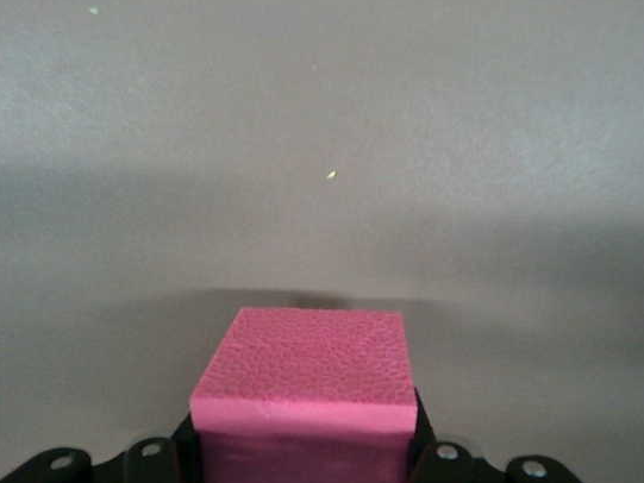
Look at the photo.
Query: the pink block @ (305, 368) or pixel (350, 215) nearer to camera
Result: The pink block @ (305, 368).
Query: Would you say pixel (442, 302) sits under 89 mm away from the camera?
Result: No.
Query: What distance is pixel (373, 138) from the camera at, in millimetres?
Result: 207 mm.
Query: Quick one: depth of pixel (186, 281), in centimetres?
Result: 21.4 cm.
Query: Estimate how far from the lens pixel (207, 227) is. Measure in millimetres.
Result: 211 mm.
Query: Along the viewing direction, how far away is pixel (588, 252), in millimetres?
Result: 217 mm.
